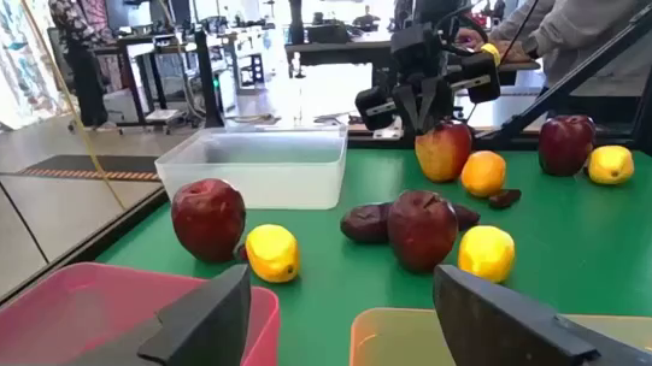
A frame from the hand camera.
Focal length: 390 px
Question: If the lemon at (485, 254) and the dark red apple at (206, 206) got mixed up and traded places, where would the lemon sit relative to the dark red apple afterward, right or left?
Answer: left

Question: To have a horizontal scan of the image reach the lemon only after the dark red apple, should it begin at the left or right edge?
Answer: left

